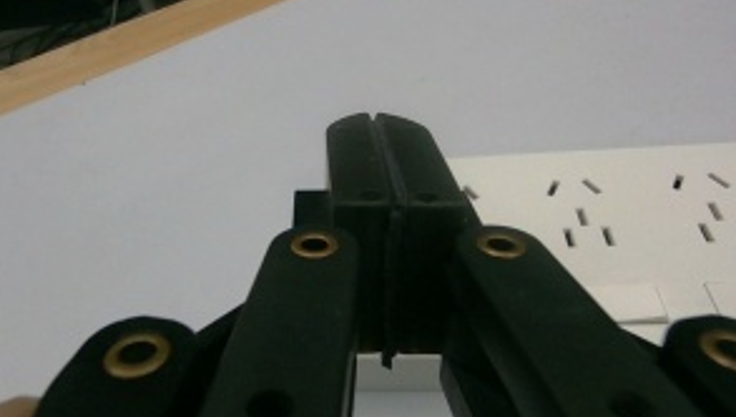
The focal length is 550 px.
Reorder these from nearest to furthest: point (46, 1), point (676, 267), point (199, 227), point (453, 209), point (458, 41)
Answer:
point (453, 209) → point (676, 267) → point (199, 227) → point (458, 41) → point (46, 1)

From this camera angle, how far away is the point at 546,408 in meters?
0.06

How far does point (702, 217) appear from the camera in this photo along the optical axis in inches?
7.82

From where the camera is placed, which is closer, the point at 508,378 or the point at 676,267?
the point at 508,378

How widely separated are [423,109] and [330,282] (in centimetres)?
22.9

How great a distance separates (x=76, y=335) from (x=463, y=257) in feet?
0.64

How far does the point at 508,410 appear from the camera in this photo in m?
0.07

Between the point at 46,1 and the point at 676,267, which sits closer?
the point at 676,267

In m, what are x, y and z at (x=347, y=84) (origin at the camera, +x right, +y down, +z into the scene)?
(-0.012, -0.072, 0.312)

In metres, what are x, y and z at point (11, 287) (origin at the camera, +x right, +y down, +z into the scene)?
(-0.160, 0.036, 0.236)

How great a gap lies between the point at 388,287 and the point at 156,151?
23.4cm

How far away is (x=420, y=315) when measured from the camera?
3.69 inches

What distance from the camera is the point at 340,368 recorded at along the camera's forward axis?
0.192ft

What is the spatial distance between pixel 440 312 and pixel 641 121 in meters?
0.22

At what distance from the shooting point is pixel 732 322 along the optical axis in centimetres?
6.7

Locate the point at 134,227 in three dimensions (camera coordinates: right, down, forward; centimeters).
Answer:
(-11.1, 0.9, 25.3)

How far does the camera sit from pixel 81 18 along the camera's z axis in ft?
5.92

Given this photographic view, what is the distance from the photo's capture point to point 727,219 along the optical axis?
19.7 cm

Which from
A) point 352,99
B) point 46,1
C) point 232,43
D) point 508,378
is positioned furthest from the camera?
point 46,1

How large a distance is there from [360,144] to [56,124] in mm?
280

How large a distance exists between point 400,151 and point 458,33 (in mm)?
254

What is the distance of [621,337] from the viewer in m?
0.06

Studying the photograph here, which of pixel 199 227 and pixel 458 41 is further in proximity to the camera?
pixel 458 41
